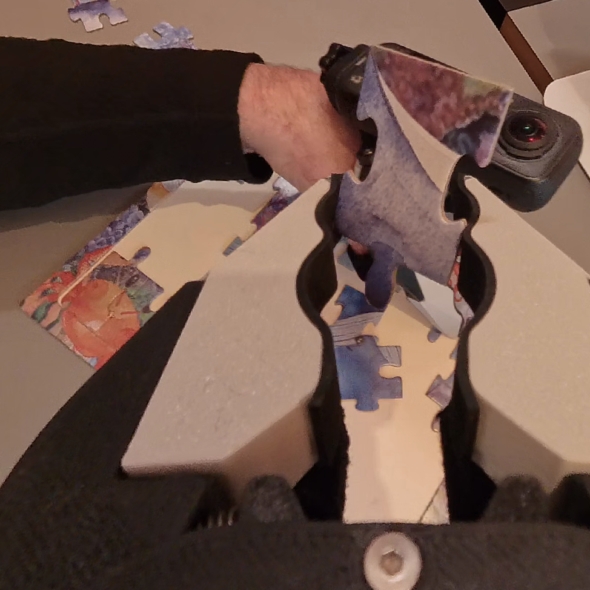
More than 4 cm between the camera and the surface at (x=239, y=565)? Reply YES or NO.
YES
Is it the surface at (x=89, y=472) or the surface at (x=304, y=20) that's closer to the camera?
the surface at (x=89, y=472)
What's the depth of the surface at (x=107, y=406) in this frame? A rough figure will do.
8 cm
